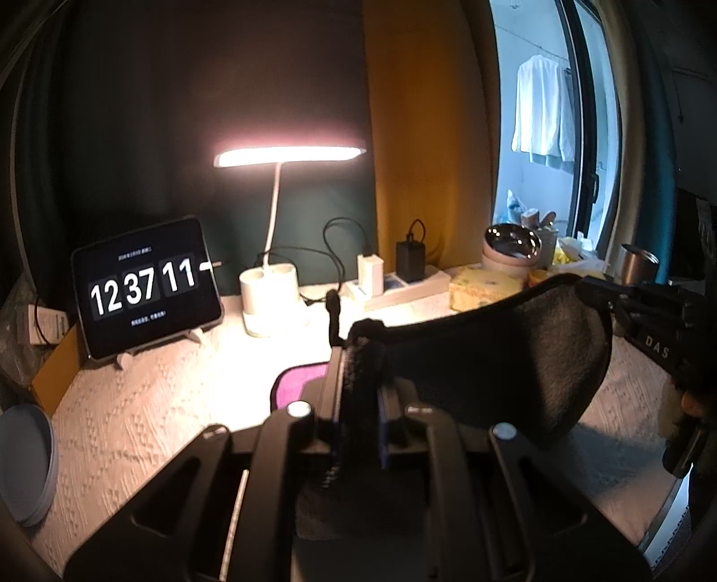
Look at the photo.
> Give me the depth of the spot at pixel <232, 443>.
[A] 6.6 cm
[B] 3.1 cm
A
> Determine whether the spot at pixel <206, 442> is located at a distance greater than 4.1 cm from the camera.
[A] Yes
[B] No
A
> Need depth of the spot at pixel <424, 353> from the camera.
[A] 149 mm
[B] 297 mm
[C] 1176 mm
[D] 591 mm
A
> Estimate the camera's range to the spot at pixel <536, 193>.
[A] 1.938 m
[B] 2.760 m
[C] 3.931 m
A
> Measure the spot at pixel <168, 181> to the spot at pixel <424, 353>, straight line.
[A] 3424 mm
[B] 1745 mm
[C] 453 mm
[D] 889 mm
C
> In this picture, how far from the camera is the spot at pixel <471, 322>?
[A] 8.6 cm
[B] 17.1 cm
B
